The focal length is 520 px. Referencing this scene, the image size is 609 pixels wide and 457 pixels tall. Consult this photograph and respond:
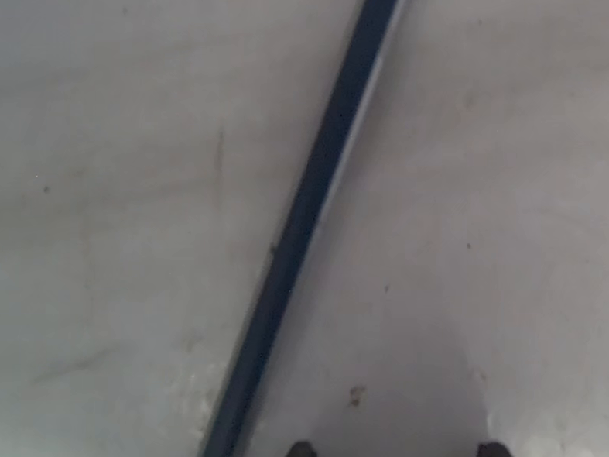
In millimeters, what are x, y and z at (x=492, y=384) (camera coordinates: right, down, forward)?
(35, 27, 94)

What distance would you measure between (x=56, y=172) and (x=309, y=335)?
0.050m

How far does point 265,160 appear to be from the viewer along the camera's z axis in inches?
3.61

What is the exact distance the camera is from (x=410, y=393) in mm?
97

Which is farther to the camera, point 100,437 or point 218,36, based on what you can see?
point 100,437

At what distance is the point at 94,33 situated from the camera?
92mm

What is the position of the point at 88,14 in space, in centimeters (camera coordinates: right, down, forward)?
(-3.4, -3.3, 9.1)

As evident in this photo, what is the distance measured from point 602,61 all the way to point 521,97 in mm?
15

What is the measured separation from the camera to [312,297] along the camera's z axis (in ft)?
0.315

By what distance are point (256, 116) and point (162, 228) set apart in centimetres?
2.5

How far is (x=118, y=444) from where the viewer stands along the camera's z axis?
0.109m

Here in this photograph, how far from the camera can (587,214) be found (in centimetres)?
8.4

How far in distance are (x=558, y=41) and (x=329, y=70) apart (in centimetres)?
3.9

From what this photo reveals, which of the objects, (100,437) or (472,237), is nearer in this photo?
(472,237)

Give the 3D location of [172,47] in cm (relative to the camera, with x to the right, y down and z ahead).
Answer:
(-2.1, -2.8, 9.0)

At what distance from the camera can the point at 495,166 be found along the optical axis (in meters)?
0.085

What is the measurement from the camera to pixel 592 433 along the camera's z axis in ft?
0.303

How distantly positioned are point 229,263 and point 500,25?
0.198 ft

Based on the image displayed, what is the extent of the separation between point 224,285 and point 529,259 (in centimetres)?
5.4

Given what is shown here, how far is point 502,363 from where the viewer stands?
0.092 m
